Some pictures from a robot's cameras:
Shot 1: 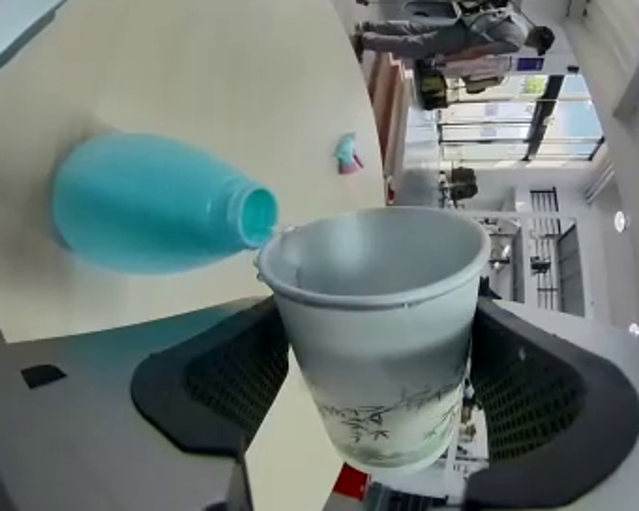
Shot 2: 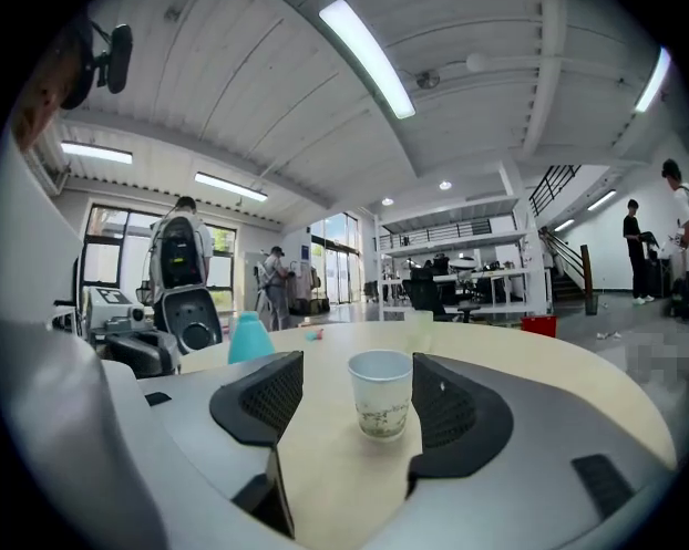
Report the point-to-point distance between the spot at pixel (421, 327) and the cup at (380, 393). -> 29 centimeters
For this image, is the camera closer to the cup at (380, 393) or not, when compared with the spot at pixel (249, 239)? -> yep
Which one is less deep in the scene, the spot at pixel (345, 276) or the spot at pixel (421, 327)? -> the spot at pixel (421, 327)
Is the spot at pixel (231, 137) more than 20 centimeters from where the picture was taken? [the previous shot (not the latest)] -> yep
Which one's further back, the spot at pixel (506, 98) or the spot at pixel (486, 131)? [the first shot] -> the spot at pixel (486, 131)
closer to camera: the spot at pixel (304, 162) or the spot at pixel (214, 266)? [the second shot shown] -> the spot at pixel (304, 162)
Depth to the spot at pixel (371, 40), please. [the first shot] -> 204 centimeters
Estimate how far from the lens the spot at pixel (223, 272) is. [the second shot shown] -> 372 centimeters
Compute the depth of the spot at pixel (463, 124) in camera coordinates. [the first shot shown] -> 444 centimeters
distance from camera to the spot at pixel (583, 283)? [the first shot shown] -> 150 centimeters
